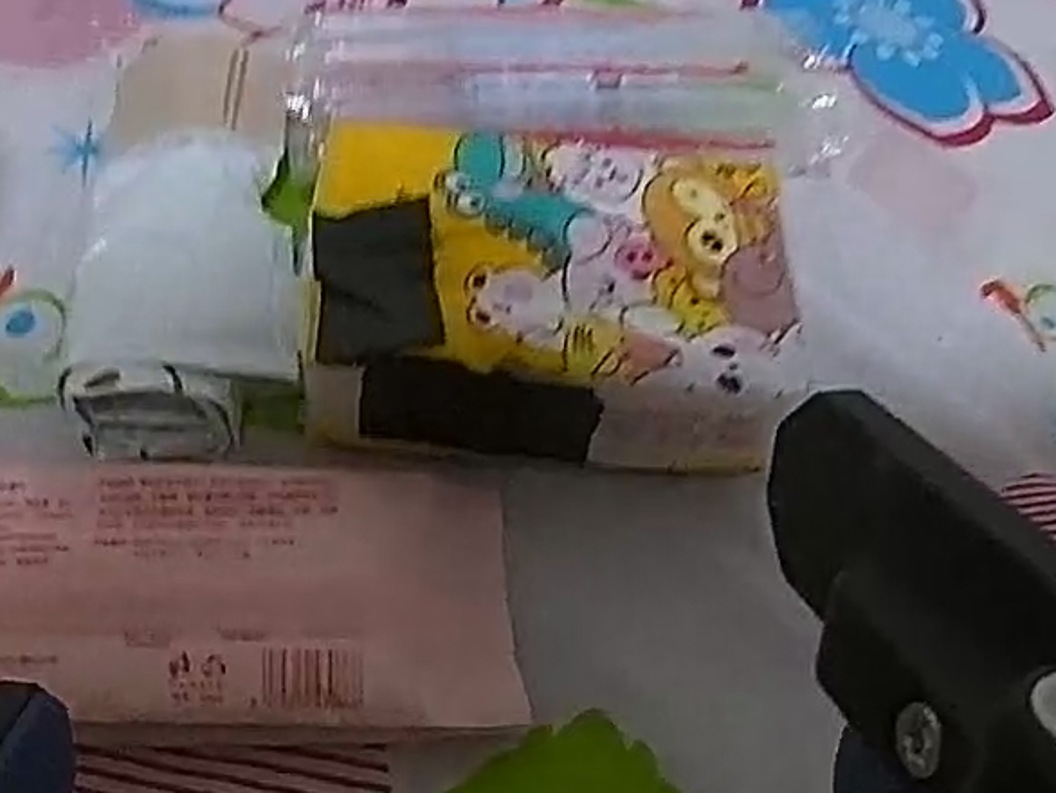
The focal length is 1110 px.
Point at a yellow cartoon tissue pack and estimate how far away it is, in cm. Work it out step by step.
Location: (548, 256)
Opposite edges: (310, 233), (786, 246)
Size in the image = sqrt((786 - 310)**2 + (246 - 233)**2) = 476 px
Real size ~ 7.4 cm
Depth = focal length * real size / size in the image = 1110 * 7.4 / 476 = 17.3 cm
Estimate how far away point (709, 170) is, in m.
0.18
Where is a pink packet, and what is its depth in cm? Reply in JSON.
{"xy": [168, 599], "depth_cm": 14.3}
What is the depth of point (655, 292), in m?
0.16
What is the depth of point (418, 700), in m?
0.14
